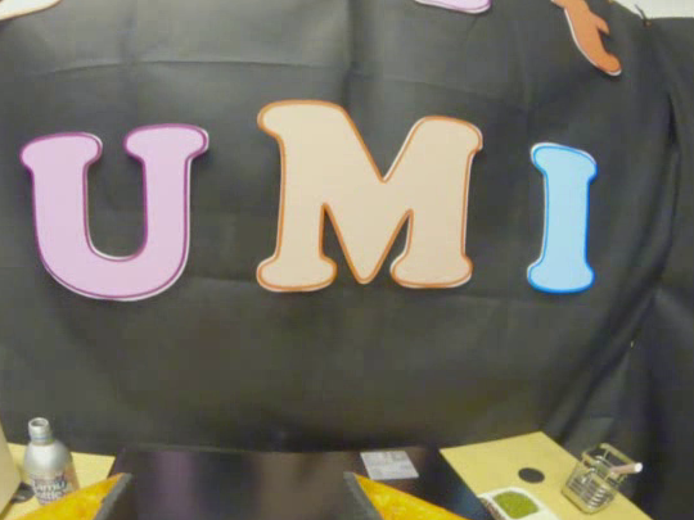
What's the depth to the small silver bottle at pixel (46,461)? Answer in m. 0.318 meters.
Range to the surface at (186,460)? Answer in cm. About 33.1 centimeters.
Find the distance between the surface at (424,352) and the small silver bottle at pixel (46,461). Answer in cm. Around 59.5 centimeters.
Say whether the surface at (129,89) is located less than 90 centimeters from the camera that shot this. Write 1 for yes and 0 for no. 1
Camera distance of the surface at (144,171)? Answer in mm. About 562 millimeters.
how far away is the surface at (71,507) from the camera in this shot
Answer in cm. It's roughly 8.2 centimeters from the lens.
